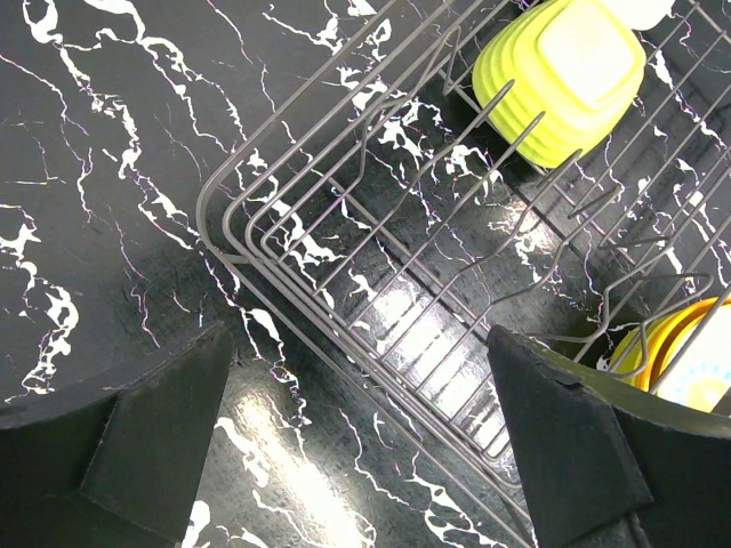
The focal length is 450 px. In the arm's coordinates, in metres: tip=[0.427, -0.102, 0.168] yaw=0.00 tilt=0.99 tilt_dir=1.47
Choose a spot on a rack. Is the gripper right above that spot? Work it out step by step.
Rack: at (305, 200)
Going straight down, the gripper lands at: (329, 331)
Gap right in the image ≈ -0.019 m
Gap up in the image ≈ 0.089 m
Image right, in the arm's axes = (cos(yaw), sin(yaw)) = (cos(0.00), sin(0.00)) = (1.000, 0.000)
Image up, in the arm's axes = (-sin(yaw), cos(yaw)) = (0.000, 1.000)
Move = gap right * image right + gap up * image up = -0.019 * (1.000, 0.000) + 0.089 * (0.000, 1.000) = (-0.019, 0.089) m
New position = tip + move = (0.427, -0.102) + (-0.019, 0.089) = (0.408, -0.013) m
Distance to move = sqrt((-0.019)^2 + 0.089^2) = 0.091 m
Lined up (within 0.02 m)? 0.091 >= 0.02, so no
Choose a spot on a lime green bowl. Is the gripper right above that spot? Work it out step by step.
Lime green bowl: at (575, 63)
Going straight down, the gripper lands at: (329, 331)
Gap right in the image ≈ 0.139 m
Gap up in the image ≈ 0.161 m
Image right, in the arm's axes = (cos(yaw), sin(yaw)) = (cos(0.00), sin(0.00)) = (1.000, 0.000)
Image up, in the arm's axes = (-sin(yaw), cos(yaw)) = (0.000, 1.000)
Move = gap right * image right + gap up * image up = 0.139 * (1.000, 0.000) + 0.161 * (0.000, 1.000) = (0.139, 0.161) m
New position = tip + move = (0.427, -0.102) + (0.139, 0.161) = (0.566, 0.059) m
Distance to move = sqrt(0.139^2 + 0.161^2) = 0.213 m
Lined up (within 0.02 m)? 0.213 >= 0.02, so no
